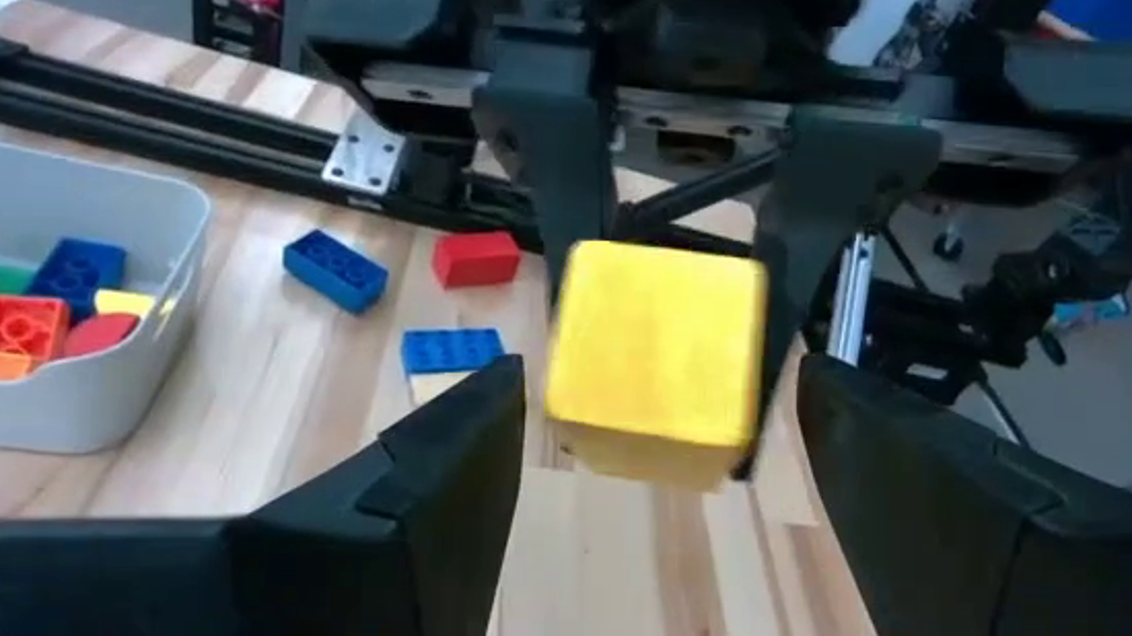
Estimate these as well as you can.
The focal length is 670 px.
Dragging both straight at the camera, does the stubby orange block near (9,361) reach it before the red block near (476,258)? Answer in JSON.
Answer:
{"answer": "yes"}
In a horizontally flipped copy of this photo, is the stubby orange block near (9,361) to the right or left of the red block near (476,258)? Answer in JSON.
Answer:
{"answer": "right"}
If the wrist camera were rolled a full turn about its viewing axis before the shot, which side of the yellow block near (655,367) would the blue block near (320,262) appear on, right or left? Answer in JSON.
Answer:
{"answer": "left"}
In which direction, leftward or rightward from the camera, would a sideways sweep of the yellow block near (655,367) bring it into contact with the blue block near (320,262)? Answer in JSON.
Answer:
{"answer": "leftward"}
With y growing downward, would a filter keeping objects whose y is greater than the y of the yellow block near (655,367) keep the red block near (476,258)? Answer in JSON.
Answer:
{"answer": "no"}
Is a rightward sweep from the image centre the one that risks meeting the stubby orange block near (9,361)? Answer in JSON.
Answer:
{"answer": "no"}
